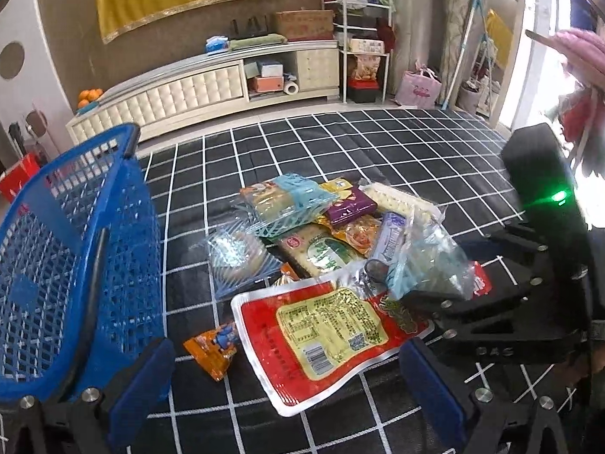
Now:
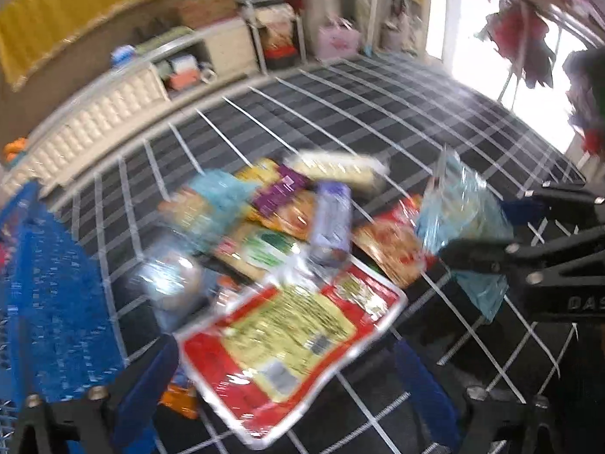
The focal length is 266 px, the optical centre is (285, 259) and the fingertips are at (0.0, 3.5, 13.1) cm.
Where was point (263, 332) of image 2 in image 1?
[313, 318]
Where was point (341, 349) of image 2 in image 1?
[375, 350]
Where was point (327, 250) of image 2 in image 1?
[381, 268]
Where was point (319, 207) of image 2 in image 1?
[381, 232]
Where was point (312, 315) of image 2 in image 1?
[357, 316]
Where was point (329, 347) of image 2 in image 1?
[365, 346]
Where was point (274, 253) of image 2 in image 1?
[334, 258]
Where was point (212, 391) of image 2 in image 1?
[255, 354]
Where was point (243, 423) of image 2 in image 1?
[276, 388]
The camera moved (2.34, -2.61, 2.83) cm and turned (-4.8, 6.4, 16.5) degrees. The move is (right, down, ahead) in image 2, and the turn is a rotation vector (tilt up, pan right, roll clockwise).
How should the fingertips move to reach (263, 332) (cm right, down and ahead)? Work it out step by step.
In image 1: (313, 318)
Lens distortion: small
With the camera's turn undone = (313, 318) rotated by (4.8, -6.4, -16.5) degrees = (295, 289)
Disparity in y = 289 - 332 = -43 px
Pixels from centre = 289 - 259 = 30 px
Depth = (focal length * move down - pixels from centre * move ahead) / disparity = (266 * (-2.61) - 30 * 2.83) / (-43) = (-694.26 - 84.9) / (-43) = -779.16 / (-43) = 18.1 cm
Right of the camera = (x - centre x) * depth / focal length = (263 - 285) * 18.1 / 266 = -1.5 cm
Down from the camera = (y - centre y) * depth / focal length = (332 - 259) * 18.1 / 266 = 5.0 cm
Offset = (right, down, depth) - fingertips = (-1.5, 5.0, 18.1) - (0.0, 3.5, 13.1) = (-1.5, 1.5, 5.0) cm
Would closing now pinch that exact spot? no
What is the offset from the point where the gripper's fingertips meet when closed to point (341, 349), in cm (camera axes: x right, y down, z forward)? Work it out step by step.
In image 1: (375, 350)
Lens distortion: small
With the camera's turn undone = (375, 350) rotated by (4.8, -6.4, -16.5) degrees = (359, 300)
Disparity in y = 300 - 349 = -49 px
Pixels from centre = 300 - 259 = 41 px
Depth = (focal length * move down - pixels from centre * move ahead) / disparity = (266 * (-2.61) - 41 * 2.83) / (-49) = (-694.26 - 116.03) / (-49) = -810.29 / (-49) = 16.5 cm
Right of the camera: about 3.7 cm
Down from the camera: about 5.9 cm
Offset = (right, down, depth) - fingertips = (3.7, 5.9, 16.5) - (0.0, 3.5, 13.1) = (3.7, 2.4, 3.4) cm
Would closing now pinch that exact spot? no
